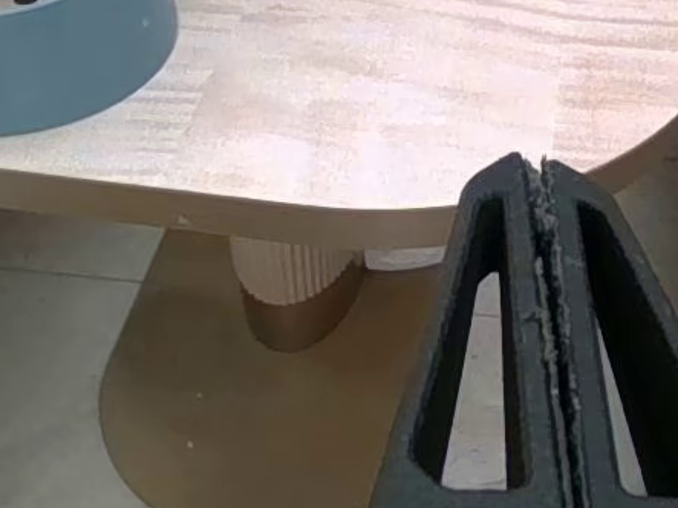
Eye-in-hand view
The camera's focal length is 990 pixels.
1. What's the depth to pixel <285, 153> in mm? Tell me briefly.
It's about 402 millimetres away.
2. Which has more distance from the camera: pixel <579, 32> or pixel <484, 407>? Tell me briefly.
Pixel <484, 407> is deeper.
3. Pick the farther one: pixel <589, 34> or pixel <309, 450>. Tell me briefly.
My answer is pixel <309, 450>.
4. Estimate how far from the lens pixel <8, 450> is. (Unit: mm) Tell me briefly.
Roughly 1117 millimetres.
5. From the camera, how far is pixel <323, 26> in mm? Tell me briefly.
Looks like 458 millimetres.
6. What's the length of the vector from pixel <323, 26> to pixel <589, 34> in mm? Tell me briefly.
About 123 millimetres, straight-line.
